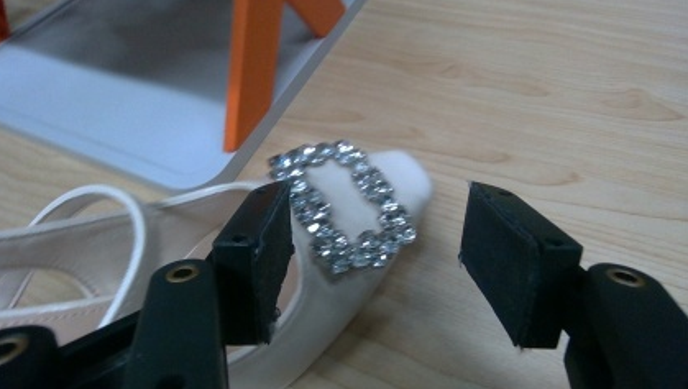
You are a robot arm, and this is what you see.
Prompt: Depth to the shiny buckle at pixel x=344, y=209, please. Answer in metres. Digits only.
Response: 0.13

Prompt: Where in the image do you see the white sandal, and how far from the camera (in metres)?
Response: x=340, y=268, 0.12 metres

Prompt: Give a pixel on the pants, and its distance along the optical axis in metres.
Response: Not in this picture

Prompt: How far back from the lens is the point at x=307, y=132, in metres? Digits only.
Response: 0.21

